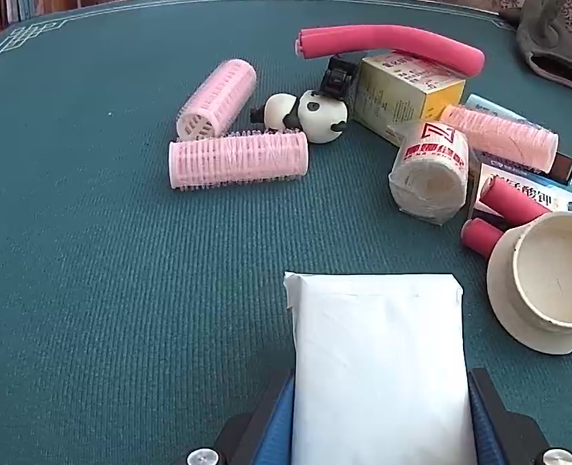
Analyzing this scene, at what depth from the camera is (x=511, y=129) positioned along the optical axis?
210mm

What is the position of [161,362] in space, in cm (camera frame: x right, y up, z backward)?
(-4.9, -4.8, -15.4)

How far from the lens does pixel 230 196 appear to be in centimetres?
21.9

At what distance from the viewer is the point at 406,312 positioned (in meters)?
0.116

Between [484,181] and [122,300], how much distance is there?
0.610 feet

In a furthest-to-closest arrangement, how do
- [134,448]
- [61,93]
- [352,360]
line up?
1. [61,93]
2. [134,448]
3. [352,360]

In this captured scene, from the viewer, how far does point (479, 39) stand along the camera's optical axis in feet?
1.376

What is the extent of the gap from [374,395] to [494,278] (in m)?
0.091

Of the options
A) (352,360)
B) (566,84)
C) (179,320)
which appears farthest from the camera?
(566,84)

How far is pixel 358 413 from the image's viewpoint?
0.099 meters

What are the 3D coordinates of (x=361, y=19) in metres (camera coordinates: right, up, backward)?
(0.072, 0.237, -0.424)

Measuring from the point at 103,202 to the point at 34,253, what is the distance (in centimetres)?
4.6

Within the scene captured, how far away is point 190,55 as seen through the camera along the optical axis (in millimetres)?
337

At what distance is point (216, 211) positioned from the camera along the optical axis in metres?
0.212

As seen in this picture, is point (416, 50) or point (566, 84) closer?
point (416, 50)

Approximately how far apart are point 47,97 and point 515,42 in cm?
50.7

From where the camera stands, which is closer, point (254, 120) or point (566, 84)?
point (254, 120)

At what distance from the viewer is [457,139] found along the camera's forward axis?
0.203 meters

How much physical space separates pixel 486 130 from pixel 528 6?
1.180ft

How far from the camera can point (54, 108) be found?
286 millimetres

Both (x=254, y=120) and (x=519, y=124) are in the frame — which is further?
(x=254, y=120)

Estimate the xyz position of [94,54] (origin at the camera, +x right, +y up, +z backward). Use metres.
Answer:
(-0.188, 0.166, -0.348)

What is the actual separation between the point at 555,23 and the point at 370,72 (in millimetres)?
352
